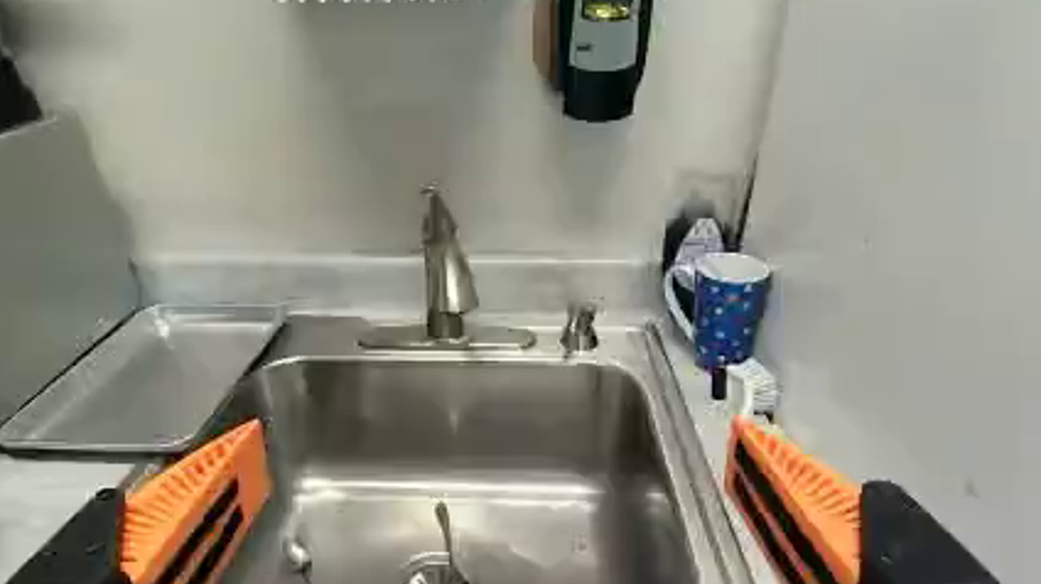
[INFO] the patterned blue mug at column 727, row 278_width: 0.12 meters
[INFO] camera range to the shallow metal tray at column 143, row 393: 0.76 meters
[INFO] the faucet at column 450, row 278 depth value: 0.62 meters
